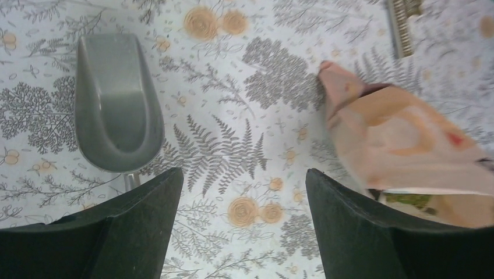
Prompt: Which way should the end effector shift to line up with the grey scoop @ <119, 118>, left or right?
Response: left

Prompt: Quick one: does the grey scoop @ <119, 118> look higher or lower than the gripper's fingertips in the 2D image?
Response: higher

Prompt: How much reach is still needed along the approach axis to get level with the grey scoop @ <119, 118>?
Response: approximately 11.6 cm

